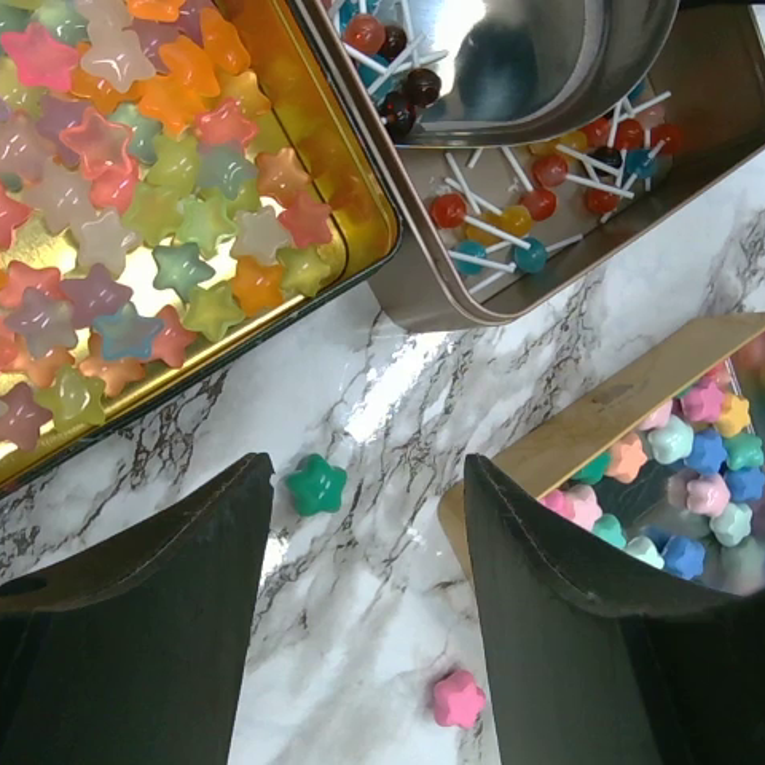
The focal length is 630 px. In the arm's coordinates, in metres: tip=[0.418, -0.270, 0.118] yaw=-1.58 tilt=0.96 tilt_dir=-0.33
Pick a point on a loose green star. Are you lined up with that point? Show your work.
Loose green star: pixel (317, 483)
Going straight down, the gripper lands at: (270, 443)
Offset right in the image ≈ 0.015 m
Offset up in the image ≈ -0.015 m
Image right, in the arm's axes = (cos(yaw), sin(yaw)) = (cos(-1.58), sin(-1.58)) = (-0.009, -1.000)
Image up, in the arm's axes = (-sin(yaw), cos(yaw)) = (1.000, -0.009)
Move = offset right × image right + offset up × image up = 0.015 × (-0.009, -1.000) + (-0.015) × (1.000, -0.009) = (-0.015, -0.015) m
Target = tip + move = (0.418, -0.270) + (-0.015, -0.015) = (0.403, -0.285) m
Length of the move = √((-0.015)² + (-0.015)²) = 0.021 m
Lined up (within 0.02 m)? 0.021 ≥ 0.02, so no
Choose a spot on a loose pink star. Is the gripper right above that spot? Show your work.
Loose pink star: pixel (459, 695)
Going straight down, the gripper lands at: (270, 443)
Offset right in the image ≈ 0.078 m
Offset up in the image ≈ -0.107 m
Image right, in the arm's axes = (cos(yaw), sin(yaw)) = (cos(-1.58), sin(-1.58)) = (-0.009, -1.000)
Image up, in the arm's axes = (-sin(yaw), cos(yaw)) = (1.000, -0.009)
Move = offset right × image right + offset up × image up = 0.078 × (-0.009, -1.000) + (-0.107) × (1.000, -0.009) = (-0.108, -0.077) m
Target = tip + move = (0.418, -0.270) + (-0.108, -0.077) = (0.310, -0.347) m
Length of the move = √((-0.108)² + (-0.077)²) = 0.133 m
Lined up (within 0.02 m)? 0.133 ≥ 0.02, so no
